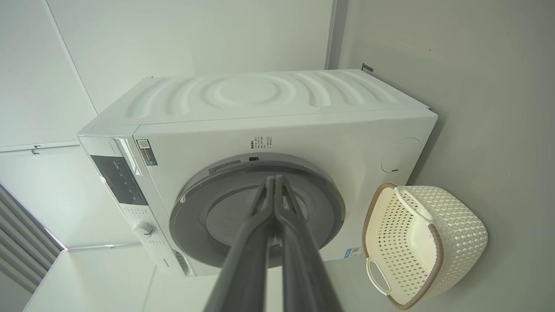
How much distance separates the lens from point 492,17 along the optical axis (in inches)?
12.21

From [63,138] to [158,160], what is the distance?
36.00 inches

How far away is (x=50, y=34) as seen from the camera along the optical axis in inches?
28.87

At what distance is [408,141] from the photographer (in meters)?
0.44

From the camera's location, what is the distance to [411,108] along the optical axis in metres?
0.44

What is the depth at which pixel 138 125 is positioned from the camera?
1.328 ft

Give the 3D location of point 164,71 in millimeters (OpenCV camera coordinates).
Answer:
(-457, -340, 867)

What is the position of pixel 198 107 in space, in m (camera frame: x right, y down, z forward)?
(-0.162, -0.098, 0.448)

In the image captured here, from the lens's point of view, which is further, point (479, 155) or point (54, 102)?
point (54, 102)

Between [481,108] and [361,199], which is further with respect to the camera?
[361,199]

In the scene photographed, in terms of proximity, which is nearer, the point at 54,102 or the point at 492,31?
the point at 492,31

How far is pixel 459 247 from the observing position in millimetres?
335

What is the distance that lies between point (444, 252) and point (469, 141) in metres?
0.20

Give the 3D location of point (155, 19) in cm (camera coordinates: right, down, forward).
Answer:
(-44.6, -49.7, 77.6)

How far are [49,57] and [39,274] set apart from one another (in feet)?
3.99

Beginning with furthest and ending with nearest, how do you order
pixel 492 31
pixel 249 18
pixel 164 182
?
pixel 249 18, pixel 164 182, pixel 492 31

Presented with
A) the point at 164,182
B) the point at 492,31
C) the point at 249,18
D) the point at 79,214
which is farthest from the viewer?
the point at 79,214

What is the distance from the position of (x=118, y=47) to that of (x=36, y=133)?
576 mm

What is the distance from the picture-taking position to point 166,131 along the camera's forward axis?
387 millimetres

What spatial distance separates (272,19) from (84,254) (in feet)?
5.63

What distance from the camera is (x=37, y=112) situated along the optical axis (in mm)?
869

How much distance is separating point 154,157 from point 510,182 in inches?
23.58

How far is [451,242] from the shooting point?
33.4 cm
